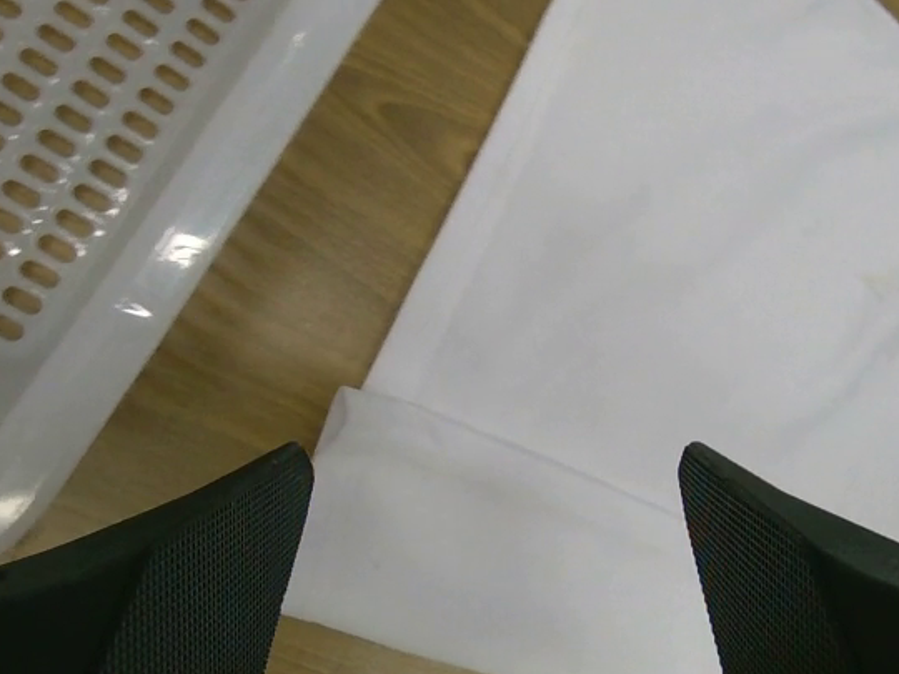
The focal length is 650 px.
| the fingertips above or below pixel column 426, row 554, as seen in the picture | above |
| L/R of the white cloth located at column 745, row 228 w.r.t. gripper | right |
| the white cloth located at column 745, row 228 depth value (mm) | 296 |
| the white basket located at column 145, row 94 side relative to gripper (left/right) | left |
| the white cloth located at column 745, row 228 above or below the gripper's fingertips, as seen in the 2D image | above |
